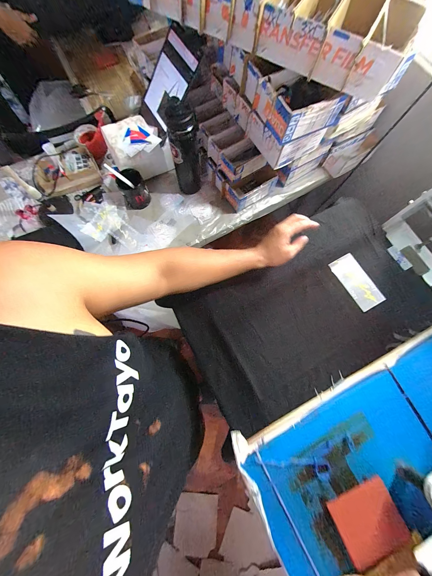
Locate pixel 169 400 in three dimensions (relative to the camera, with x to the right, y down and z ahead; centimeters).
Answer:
(-10.9, 26.5, 51.0)

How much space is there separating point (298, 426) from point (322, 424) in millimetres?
37

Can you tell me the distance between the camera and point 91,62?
1131 millimetres

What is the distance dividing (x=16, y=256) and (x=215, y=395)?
0.460 meters

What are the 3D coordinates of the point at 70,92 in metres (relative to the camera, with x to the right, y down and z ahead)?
(-0.640, -0.861, 0.949)

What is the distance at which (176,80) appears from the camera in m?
0.629

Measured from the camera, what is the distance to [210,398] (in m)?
0.510

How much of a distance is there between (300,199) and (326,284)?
0.503 metres

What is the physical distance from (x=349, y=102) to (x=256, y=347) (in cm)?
62.9

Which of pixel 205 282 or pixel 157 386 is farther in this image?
pixel 157 386

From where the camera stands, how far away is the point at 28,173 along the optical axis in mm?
777

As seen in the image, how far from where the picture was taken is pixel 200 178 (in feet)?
2.458

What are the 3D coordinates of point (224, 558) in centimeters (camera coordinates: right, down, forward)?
(4.2, 136.7, 109.1)

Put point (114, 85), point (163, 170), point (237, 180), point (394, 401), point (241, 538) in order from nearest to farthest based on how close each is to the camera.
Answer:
1. point (394, 401)
2. point (237, 180)
3. point (163, 170)
4. point (114, 85)
5. point (241, 538)

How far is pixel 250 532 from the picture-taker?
3.742 feet

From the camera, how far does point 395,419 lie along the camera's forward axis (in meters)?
0.354

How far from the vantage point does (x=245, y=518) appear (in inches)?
46.59

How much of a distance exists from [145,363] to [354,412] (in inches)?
17.19

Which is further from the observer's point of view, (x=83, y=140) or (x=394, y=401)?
(x=83, y=140)

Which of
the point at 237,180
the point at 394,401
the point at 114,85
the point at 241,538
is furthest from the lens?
the point at 241,538

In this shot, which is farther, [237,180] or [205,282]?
[237,180]

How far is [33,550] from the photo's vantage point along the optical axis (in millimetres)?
136

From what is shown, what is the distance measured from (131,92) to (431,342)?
4.585ft
